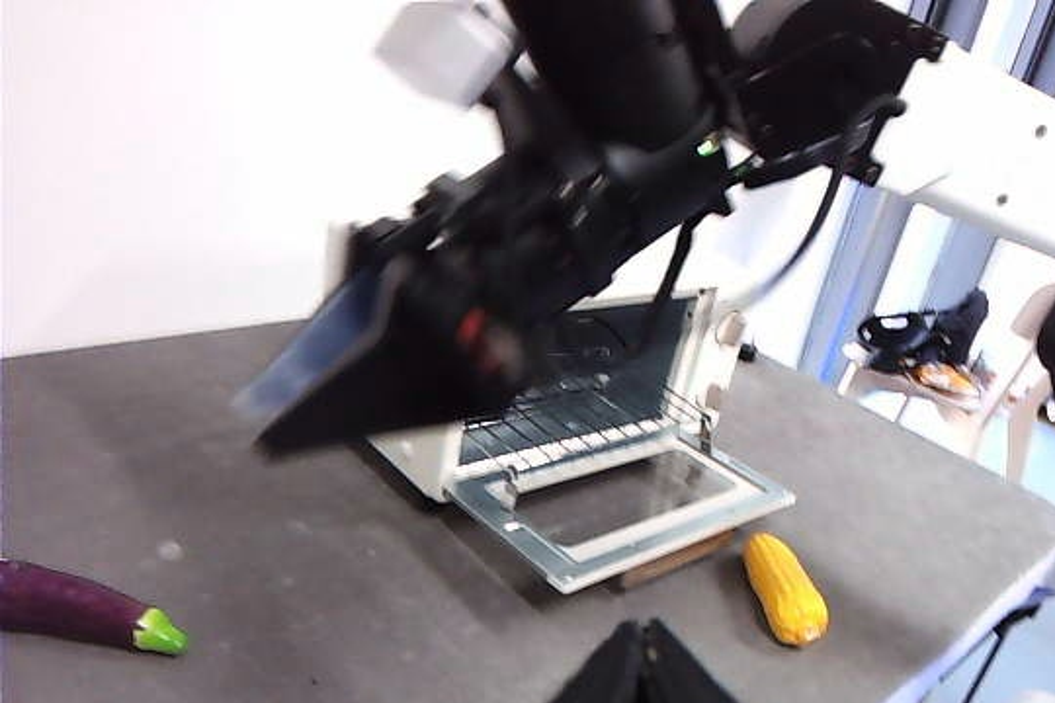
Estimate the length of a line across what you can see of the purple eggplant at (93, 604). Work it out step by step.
Physical span ≈ 3.6 cm
Opposite edges: (88, 640), (96, 583)
Apparent span = sqrt((96 - 88)^2 + (640 - 583)^2) = 58 px
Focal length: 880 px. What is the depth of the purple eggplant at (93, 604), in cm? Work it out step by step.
Distance = focal length * physical span / apparent span = 880 * 3.6 / 58 = 54.6 cm
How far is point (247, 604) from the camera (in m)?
0.621
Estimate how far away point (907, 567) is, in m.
0.855
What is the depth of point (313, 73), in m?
0.893
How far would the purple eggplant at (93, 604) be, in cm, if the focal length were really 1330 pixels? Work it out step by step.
Distance = focal length * physical span / apparent span = 1330 * 3.6 / 58 = 82.6 cm
